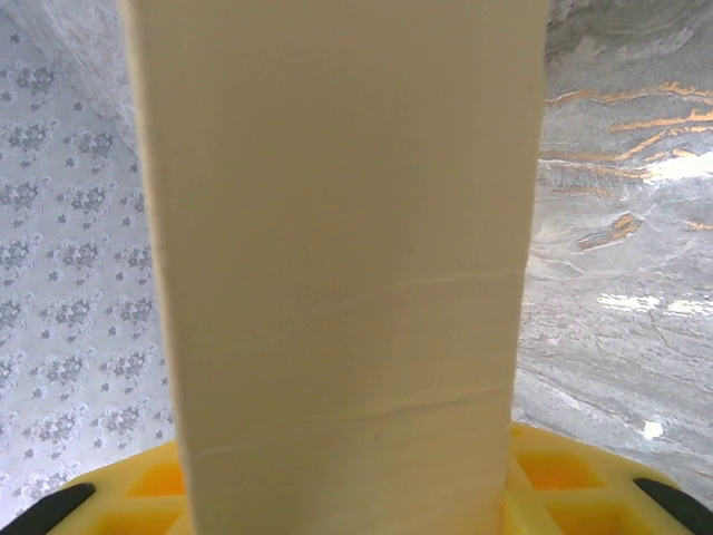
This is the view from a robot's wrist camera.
Which of point [42, 339] and point [650, 207] is the camera farther from? -> Point [42, 339]
camera to point [96, 143] distance pls
I need it in mm. Roughly is fine. -> Approx. 669 millimeters
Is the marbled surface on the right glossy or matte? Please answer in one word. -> Glossy
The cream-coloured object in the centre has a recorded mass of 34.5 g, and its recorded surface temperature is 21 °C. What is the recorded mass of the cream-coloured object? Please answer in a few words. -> 34.5 g
Depth-wise, which is further back, the broad card panel near [345, 256] or point [553, 86]? -> Point [553, 86]
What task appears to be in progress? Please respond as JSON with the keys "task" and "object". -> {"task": "gripping or handling an object", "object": "plain cream-coloured panel or box-like item"}
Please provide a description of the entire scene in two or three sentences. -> A broad, plain cream-coloured panel or box-like object fills the centre of the view, with faint creases across its lower part. Yellow gripper fingers with dark parts appear at the two bottom corners. To the left is a pale surface with a repeating grey floral pattern, and to the right is a glossy grey marbled surface with orange-brown veins.
